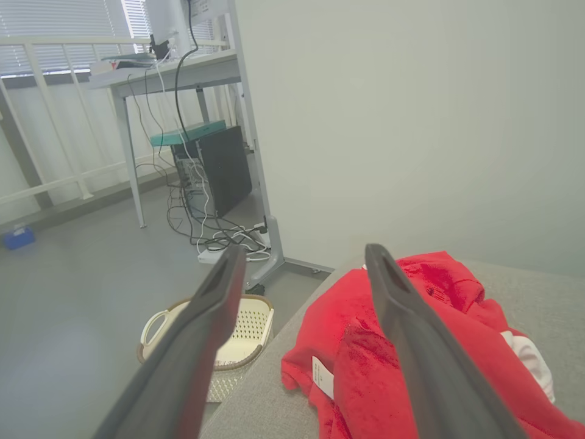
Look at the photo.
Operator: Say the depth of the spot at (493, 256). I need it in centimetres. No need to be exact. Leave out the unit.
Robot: 65
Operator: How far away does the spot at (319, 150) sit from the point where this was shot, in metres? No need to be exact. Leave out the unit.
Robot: 0.79
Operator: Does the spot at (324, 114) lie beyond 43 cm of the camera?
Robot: Yep
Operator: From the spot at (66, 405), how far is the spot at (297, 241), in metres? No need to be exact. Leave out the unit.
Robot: 0.71
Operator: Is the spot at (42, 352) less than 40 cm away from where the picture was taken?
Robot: Nope
